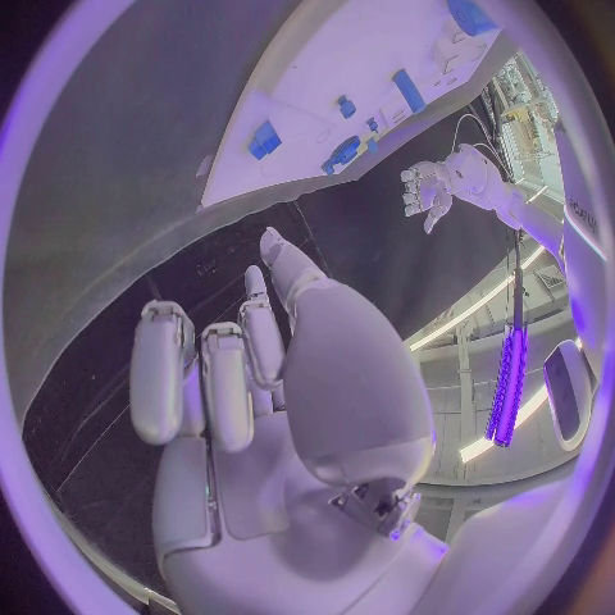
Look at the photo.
> distance from camera to point column 440, row 387?
206.2 centimeters
> camera to point column 436, row 333 distance pls
208.0 centimeters
> In this picture, how far from the camera is point column 169, row 238?
15.7 centimeters
> For point column 228, row 299 and point column 283, row 177, whose distance to the camera is larger?
point column 228, row 299
> I want to know how far point column 363, row 124 is from the camera.
21.0 centimeters
> So how far away from us is point column 299, row 232 in this picture?
101.3 centimeters
> What distance separates point column 169, row 238 from point column 299, row 232?
91.8 centimeters
